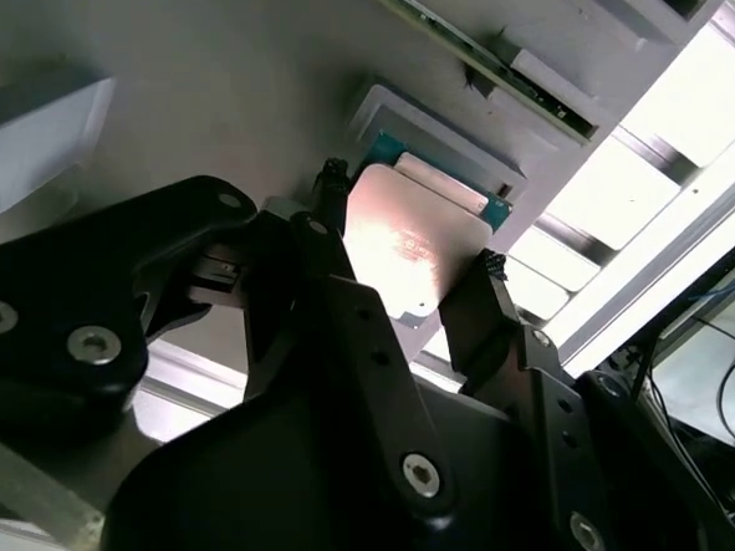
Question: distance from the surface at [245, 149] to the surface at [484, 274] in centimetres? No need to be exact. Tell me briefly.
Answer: Roughly 9 cm.

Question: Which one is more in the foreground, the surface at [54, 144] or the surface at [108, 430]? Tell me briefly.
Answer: Pretty sure it's the surface at [108, 430].

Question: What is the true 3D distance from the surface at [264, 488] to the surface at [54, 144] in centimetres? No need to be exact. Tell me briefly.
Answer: Just about 12 cm.

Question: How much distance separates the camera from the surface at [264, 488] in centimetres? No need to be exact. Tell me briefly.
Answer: Approximately 6 cm.

